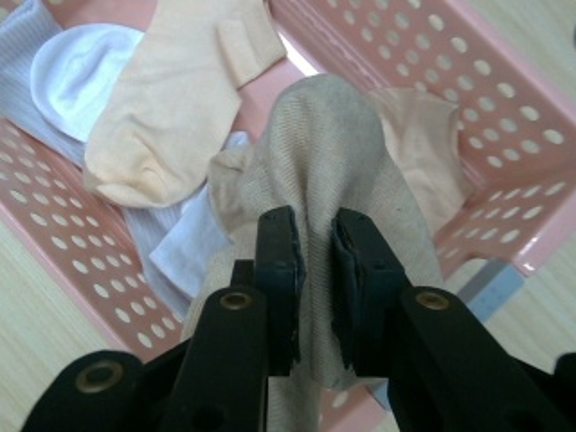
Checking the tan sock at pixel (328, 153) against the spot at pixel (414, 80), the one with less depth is the tan sock at pixel (328, 153).
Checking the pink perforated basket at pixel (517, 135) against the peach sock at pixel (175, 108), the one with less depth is the pink perforated basket.
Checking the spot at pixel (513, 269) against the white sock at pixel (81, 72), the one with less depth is the spot at pixel (513, 269).
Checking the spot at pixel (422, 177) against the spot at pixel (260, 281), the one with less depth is the spot at pixel (260, 281).
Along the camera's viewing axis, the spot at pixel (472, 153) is 23.7 cm out.
